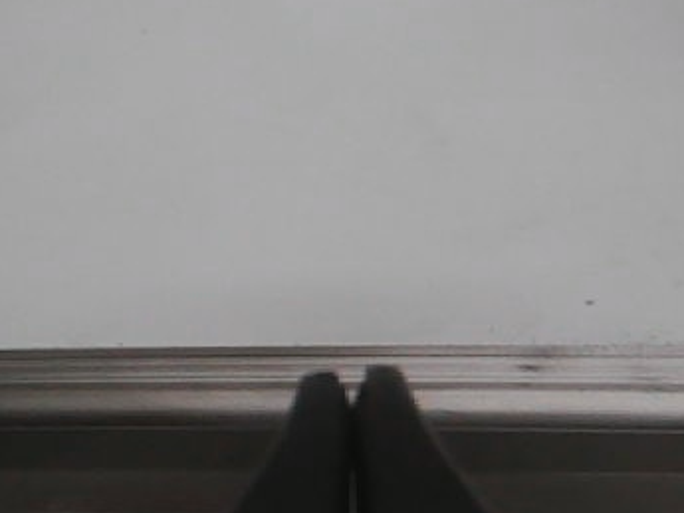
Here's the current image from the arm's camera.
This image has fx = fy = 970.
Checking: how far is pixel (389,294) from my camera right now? I'd say 25.9 centimeters.
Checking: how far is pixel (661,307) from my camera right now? I'd say 24.9 centimeters.
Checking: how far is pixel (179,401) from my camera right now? I'd say 25.9 centimeters.
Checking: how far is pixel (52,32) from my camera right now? I'd say 28.2 centimeters.
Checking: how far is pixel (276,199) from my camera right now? I'd say 26.6 centimeters.
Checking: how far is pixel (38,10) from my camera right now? I'd say 28.3 centimeters.
